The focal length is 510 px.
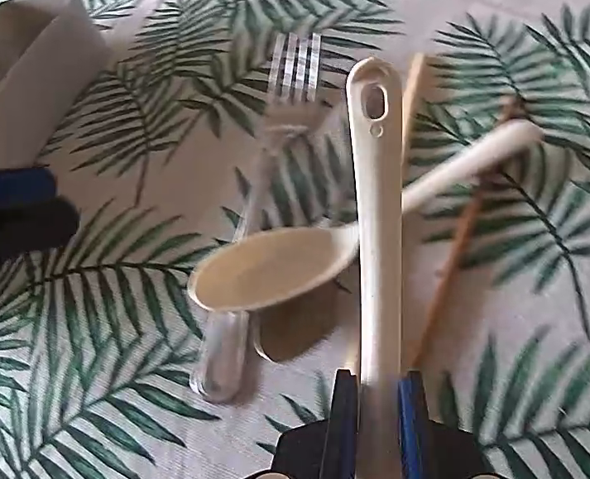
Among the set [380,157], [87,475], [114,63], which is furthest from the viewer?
[114,63]

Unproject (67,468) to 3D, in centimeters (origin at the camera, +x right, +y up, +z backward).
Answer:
(-9.9, -9.2, -18.3)

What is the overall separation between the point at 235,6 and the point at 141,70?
74mm

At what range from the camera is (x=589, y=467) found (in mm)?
136

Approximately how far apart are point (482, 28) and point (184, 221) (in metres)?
0.185

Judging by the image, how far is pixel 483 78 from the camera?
0.229m

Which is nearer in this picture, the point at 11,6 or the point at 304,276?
the point at 304,276

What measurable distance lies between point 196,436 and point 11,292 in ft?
0.443

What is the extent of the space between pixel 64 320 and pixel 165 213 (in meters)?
0.070

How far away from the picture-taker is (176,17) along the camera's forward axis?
1.054 ft

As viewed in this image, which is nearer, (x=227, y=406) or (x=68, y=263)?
(x=227, y=406)

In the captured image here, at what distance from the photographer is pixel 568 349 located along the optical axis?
158mm

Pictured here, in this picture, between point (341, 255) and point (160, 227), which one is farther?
point (160, 227)

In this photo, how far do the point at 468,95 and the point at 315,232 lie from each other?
10.3cm

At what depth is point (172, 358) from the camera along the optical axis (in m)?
0.196

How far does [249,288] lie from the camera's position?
180mm

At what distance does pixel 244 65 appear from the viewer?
0.274 m

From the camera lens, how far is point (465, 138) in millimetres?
213

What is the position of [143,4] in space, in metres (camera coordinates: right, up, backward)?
(-0.120, 0.176, -0.346)

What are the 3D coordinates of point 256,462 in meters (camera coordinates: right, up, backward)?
(-0.016, -0.078, -0.167)

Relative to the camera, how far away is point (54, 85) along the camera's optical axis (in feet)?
0.921

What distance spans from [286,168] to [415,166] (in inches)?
2.26

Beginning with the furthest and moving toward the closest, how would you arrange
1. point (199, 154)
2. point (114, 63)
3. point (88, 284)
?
1. point (114, 63)
2. point (199, 154)
3. point (88, 284)
